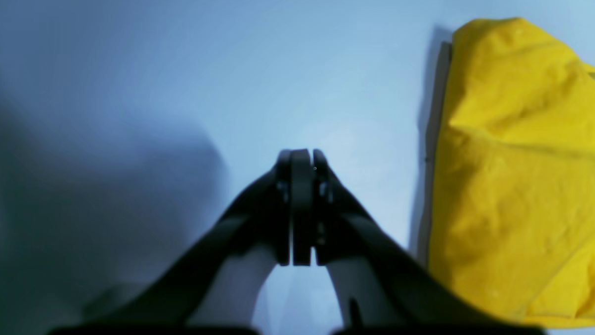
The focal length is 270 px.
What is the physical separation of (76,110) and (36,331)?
0.133 meters

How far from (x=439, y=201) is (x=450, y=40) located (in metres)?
0.129

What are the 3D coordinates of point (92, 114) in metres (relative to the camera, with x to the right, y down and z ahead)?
(-0.133, -0.034, 0.175)

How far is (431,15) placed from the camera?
215mm

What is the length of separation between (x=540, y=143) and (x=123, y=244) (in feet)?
0.960

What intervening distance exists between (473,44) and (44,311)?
0.326 m

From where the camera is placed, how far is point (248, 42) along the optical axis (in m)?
0.196

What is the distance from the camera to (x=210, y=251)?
0.212 ft

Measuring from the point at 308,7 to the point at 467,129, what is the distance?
14.7cm

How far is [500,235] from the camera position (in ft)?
0.577

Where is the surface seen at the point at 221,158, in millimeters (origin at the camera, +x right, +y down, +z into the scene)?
(-50, -6, 177)

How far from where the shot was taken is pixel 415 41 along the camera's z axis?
0.687 feet

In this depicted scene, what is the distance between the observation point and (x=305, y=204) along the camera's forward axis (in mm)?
92

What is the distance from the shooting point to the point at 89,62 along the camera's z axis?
0.597ft

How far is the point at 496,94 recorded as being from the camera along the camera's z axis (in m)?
0.194

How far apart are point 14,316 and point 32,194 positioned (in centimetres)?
6.9

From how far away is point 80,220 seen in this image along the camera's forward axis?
0.161 meters

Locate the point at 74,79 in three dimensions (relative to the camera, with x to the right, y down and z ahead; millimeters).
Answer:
(-148, -58, 179)
